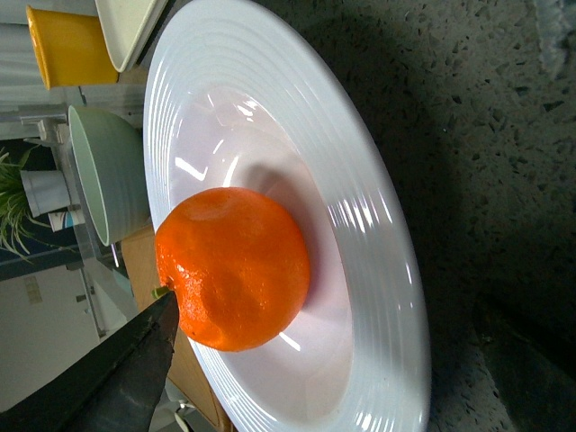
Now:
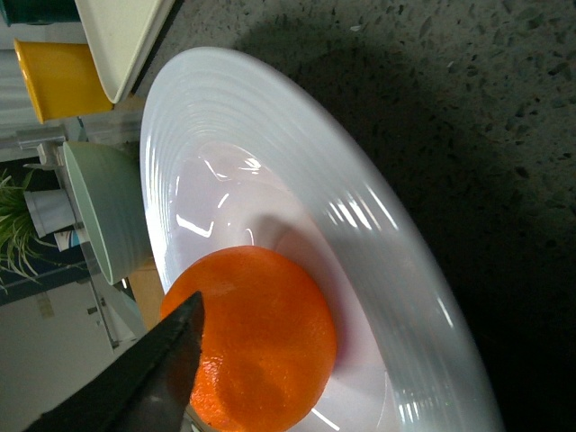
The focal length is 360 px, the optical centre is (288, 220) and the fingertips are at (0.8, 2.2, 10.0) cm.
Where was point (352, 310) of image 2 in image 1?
[328, 252]
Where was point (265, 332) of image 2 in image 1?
[247, 246]
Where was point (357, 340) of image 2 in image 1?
[330, 278]
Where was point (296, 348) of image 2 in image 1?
[273, 264]
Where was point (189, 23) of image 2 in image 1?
out of view
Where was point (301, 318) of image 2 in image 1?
[280, 242]
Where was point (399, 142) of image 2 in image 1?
[366, 84]
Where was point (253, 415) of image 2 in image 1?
[231, 321]
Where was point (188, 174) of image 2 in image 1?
[191, 118]
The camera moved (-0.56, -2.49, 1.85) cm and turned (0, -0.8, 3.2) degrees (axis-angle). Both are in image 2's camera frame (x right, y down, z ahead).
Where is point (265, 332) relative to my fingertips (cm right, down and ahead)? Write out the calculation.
Match in image 1: (247, 246)
Lens distortion: small
Corrected for the turn = (247, 246) rotated by (0, 0.8, -3.2) degrees = (254, 248)
Disparity in y = 248 - 332 = -84 px
Pixels from centre = 248 - 220 = 28 px
Depth = (focal length * move down - pixels from centre * move ahead) / disparity = (360 * (-2.49) - 28 * 1.85) / (-84) = (-896.4 - 51.8) / (-84) = -948.2 / (-84) = 11.3 cm
Right of the camera = (x - centre x) * depth / focal length = (265 - 288) * 11.3 / 360 = -0.7 cm
Down from the camera = (y - centre y) * depth / focal length = (332 - 220) * 11.3 / 360 = 3.5 cm
From the fingertips = (right, down, depth) - fingertips = (-0.7, 3.5, 11.3) - (0.8, 2.2, 10.0) = (-1.5, 1.3, 1.3) cm
Would closing now pinch that exact spot? maybe
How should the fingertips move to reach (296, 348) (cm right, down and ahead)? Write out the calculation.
Match in image 1: (273, 264)
Lens distortion: small
Corrected for the turn = (273, 264) rotated by (0, 0.8, -3.2) degrees = (281, 265)
Disparity in y = 265 - 348 = -83 px
Pixels from centre = 265 - 220 = 45 px
Depth = (focal length * move down - pixels from centre * move ahead) / disparity = (360 * (-2.49) - 45 * 1.85) / (-83) = (-896.4 - 83.25) / (-83) = -979.65 / (-83) = 11.8 cm
Right of the camera = (x - centre x) * depth / focal length = (296 - 288) * 11.8 / 360 = 0.3 cm
Down from the camera = (y - centre y) * depth / focal length = (348 - 220) * 11.8 / 360 = 4.2 cm
From the fingertips = (right, down, depth) - fingertips = (0.3, 4.2, 11.8) - (0.8, 2.2, 10.0) = (-0.5, 2.0, 1.8) cm
Would closing now pinch that exact spot? no
